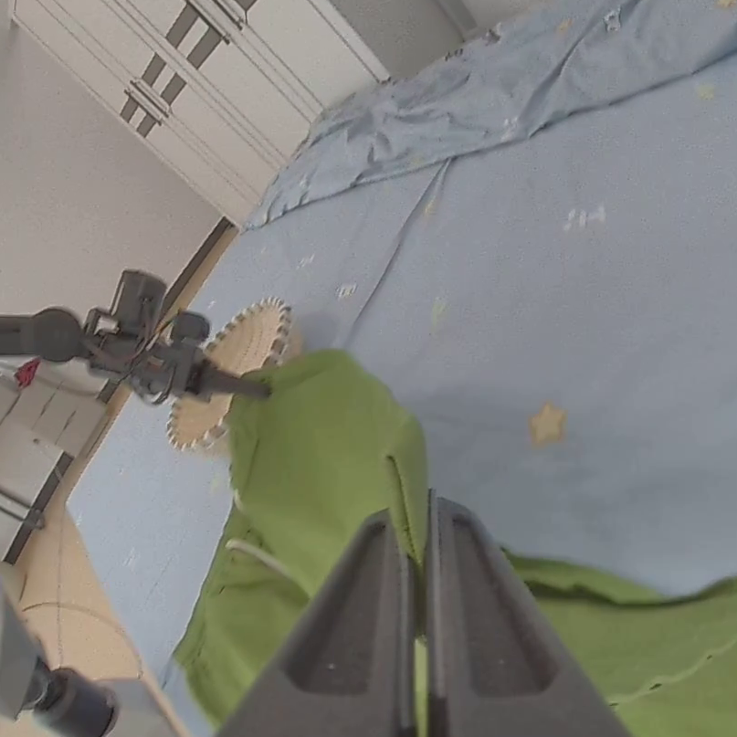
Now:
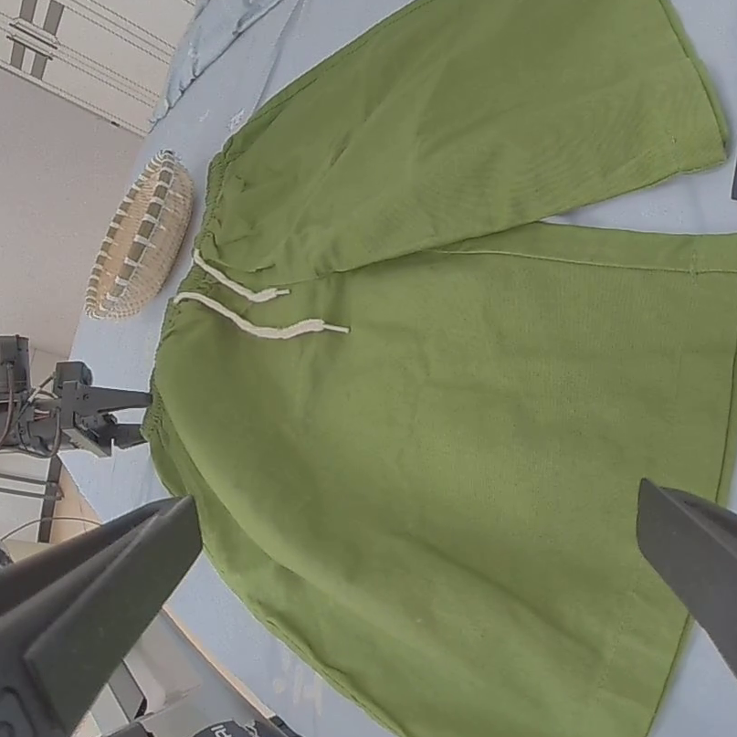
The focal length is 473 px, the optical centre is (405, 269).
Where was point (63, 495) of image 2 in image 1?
[44, 527]
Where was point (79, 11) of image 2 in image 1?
[200, 92]
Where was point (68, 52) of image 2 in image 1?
[177, 123]
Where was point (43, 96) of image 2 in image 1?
[142, 152]
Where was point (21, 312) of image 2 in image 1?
hidden
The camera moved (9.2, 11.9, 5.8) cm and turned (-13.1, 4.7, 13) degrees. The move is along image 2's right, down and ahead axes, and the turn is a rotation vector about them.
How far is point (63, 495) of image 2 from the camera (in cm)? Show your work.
Match in image 1: (44, 527)
Lens distortion: too large to triangulate
Estimated depth ≈ 265.6 cm
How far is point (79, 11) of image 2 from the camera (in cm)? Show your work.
Match in image 1: (200, 92)
Lens distortion: too large to triangulate
Estimated depth ≈ 147.7 cm
